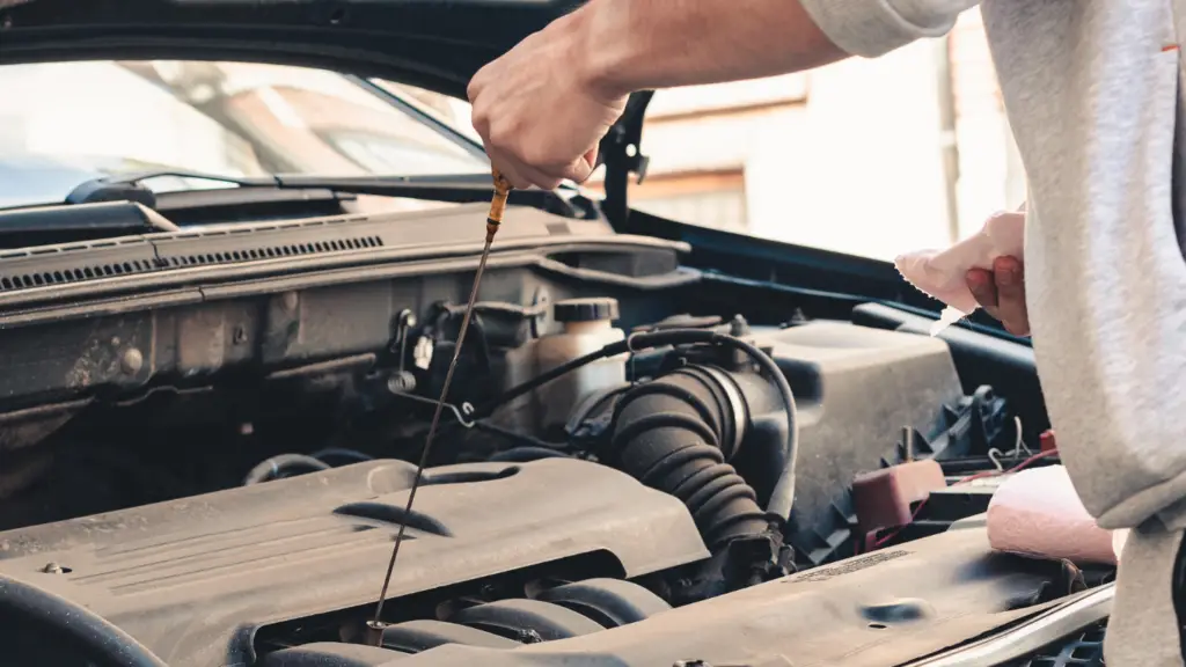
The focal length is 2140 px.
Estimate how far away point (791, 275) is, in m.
2.015
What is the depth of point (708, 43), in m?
1.029
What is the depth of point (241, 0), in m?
1.635
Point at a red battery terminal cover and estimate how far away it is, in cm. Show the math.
Location: (892, 496)
Endpoints: (856, 523), (937, 463)
Apparent span = √((937 - 856)² + (523 - 463)²) = 101 px
Actual span ≈ 7.5 cm
Distance from the camera = focal length · actual span / apparent span = 2140 · 7.5 / 101 = 158.9 cm
